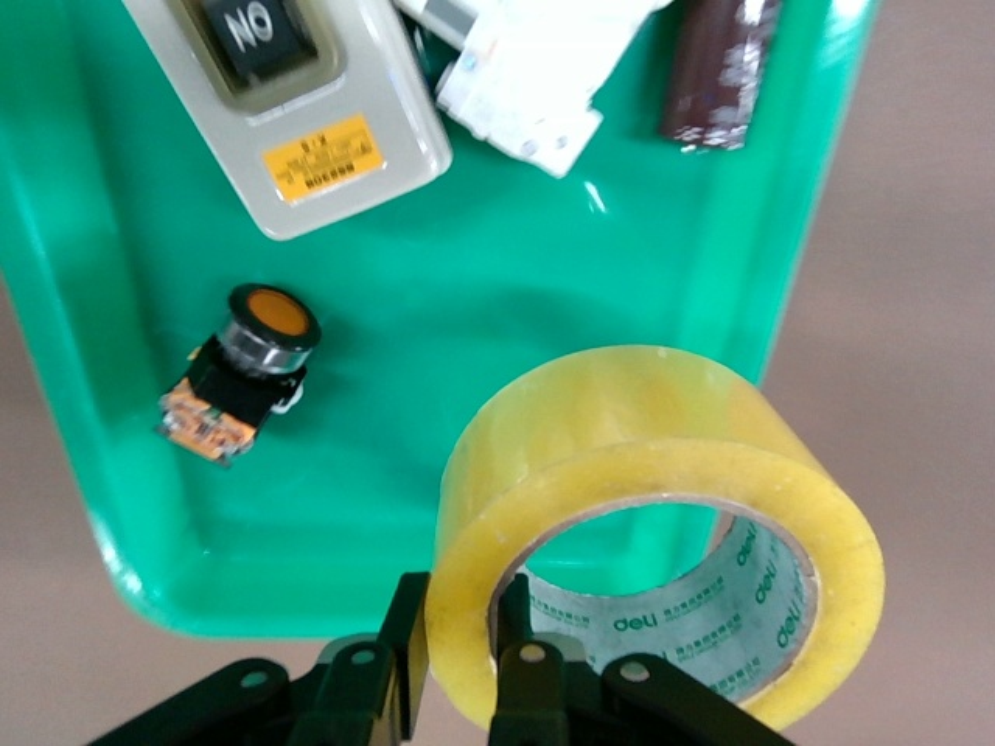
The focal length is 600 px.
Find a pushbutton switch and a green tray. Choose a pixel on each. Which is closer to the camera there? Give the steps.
Pushbutton switch: pixel (265, 42), depth ≈ 14.7 cm
Green tray: pixel (499, 271), depth ≈ 23.1 cm
Compare the depths: 14.7 < 23.1
Closer to the camera: pushbutton switch
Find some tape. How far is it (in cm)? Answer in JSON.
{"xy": [613, 428], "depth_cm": 12.4}
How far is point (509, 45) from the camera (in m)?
0.17
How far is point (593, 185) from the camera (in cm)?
21.7
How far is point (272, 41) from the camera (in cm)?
14.7
